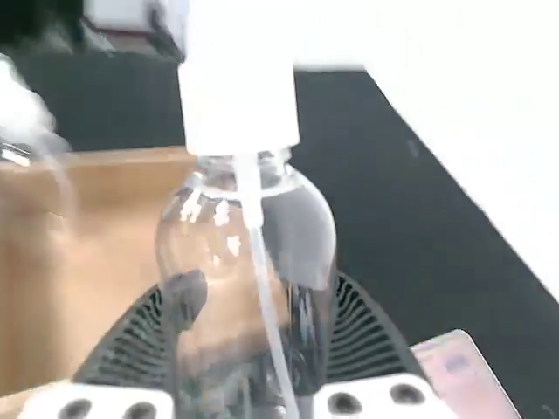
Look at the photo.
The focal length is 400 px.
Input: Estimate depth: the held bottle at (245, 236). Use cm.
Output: 8.9 cm
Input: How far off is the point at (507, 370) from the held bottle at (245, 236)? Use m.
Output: 0.326 m
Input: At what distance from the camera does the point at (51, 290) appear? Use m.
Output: 0.252 m
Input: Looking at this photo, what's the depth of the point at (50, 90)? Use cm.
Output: 34.7 cm
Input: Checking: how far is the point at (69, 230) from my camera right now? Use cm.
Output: 27.9 cm
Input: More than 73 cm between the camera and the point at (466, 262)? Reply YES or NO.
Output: NO
